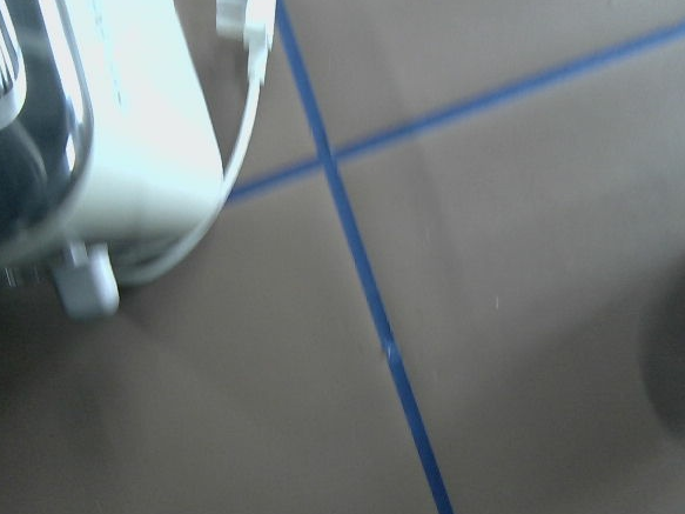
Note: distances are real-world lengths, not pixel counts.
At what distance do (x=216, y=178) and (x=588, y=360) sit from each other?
26.5cm

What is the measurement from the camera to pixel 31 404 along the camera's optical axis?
395 millimetres

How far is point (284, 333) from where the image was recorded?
375mm

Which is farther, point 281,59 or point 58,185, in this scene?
point 281,59

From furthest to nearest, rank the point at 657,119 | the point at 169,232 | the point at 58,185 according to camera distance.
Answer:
1. the point at 657,119
2. the point at 169,232
3. the point at 58,185

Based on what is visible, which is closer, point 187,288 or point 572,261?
point 572,261

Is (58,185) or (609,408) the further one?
(609,408)

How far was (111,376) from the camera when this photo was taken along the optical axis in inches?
15.29

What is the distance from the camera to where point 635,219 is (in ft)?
1.148

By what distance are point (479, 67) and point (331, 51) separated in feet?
0.325

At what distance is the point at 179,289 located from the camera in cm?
38.2

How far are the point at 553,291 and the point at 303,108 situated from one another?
0.676ft

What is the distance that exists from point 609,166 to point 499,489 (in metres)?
0.223

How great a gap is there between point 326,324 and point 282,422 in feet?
0.244

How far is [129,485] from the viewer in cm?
38.8

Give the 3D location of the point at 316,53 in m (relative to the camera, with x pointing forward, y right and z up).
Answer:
(0.369, -0.017, 0.138)

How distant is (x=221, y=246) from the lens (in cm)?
37.9

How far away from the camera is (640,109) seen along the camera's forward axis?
34.8 centimetres

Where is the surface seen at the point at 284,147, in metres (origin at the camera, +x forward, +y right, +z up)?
(0.373, -0.039, 0.075)

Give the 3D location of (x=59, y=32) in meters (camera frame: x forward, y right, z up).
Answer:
(0.196, -0.101, 0.080)

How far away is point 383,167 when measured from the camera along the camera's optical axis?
1.202 feet

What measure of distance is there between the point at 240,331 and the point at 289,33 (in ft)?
0.676

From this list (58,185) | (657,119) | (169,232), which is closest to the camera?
(58,185)
